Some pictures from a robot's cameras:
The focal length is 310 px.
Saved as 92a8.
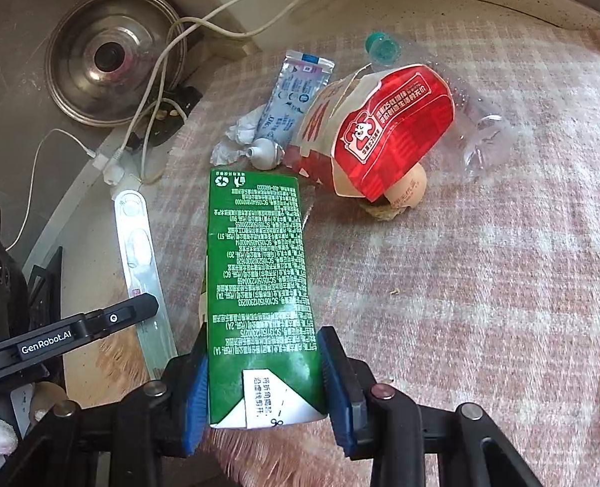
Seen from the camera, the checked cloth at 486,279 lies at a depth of 6.2in.
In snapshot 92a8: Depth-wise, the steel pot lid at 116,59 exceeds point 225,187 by 12.1in.
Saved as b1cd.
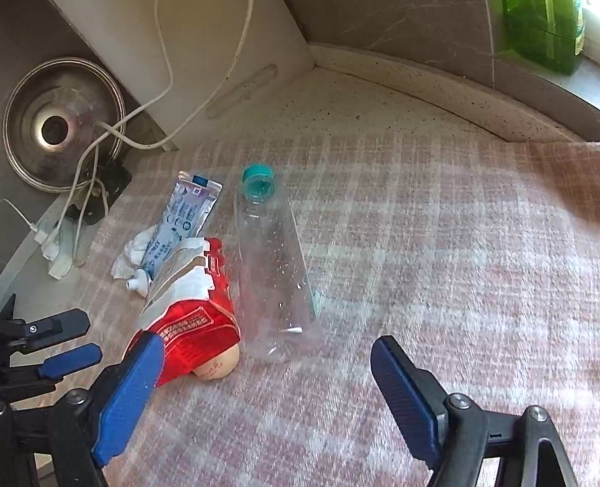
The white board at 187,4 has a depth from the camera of 12.3in.
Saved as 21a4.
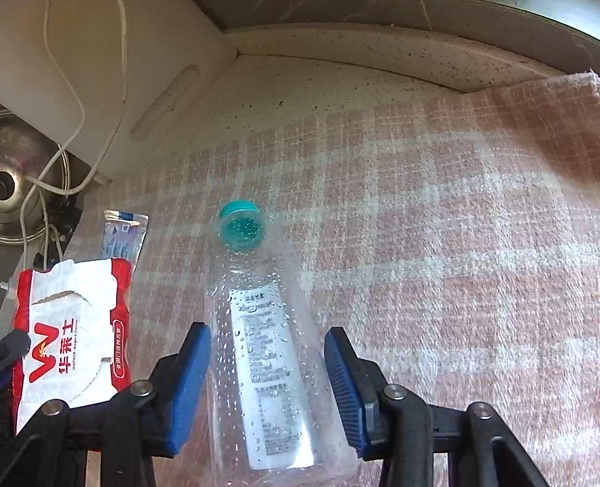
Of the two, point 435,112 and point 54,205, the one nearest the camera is point 435,112.
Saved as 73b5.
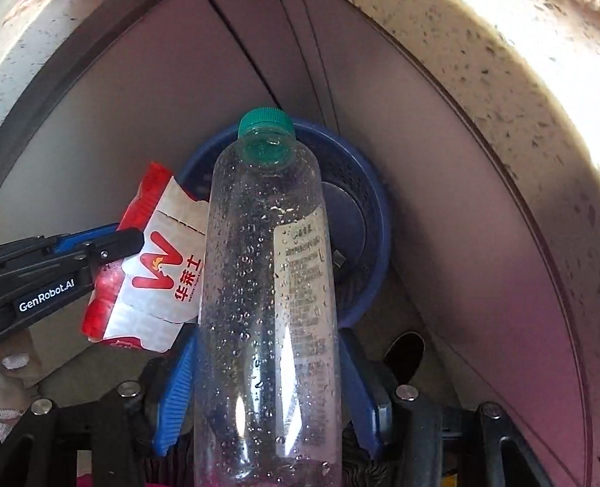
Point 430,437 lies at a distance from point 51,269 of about 5.5in.
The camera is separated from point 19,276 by 3.1in.
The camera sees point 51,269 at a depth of 3.6in.
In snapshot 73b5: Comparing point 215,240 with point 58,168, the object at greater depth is point 58,168.
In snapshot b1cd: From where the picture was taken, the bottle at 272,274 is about 10.8in away.
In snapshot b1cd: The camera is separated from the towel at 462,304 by 7.5in.
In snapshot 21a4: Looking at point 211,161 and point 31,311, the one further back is point 211,161.
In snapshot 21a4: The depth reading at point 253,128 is 12.3in.
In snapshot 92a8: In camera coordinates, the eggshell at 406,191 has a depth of 7.5in.
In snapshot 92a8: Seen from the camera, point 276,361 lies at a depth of 3.7in.
